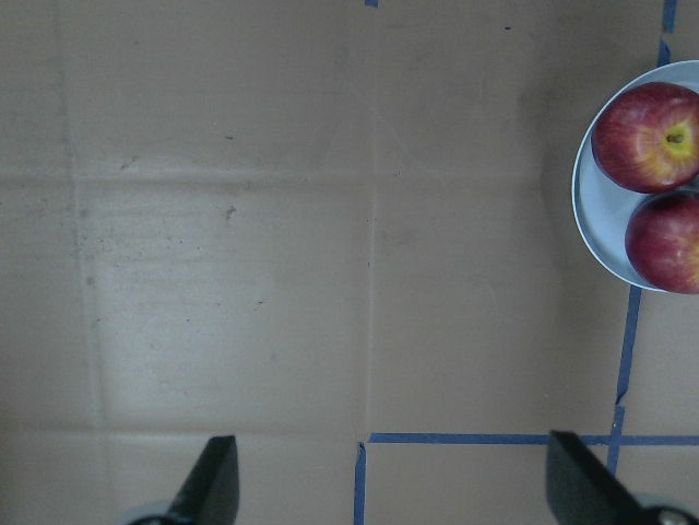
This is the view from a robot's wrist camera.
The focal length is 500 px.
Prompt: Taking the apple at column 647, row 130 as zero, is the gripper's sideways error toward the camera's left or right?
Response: left

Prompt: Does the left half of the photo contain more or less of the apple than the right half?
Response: less

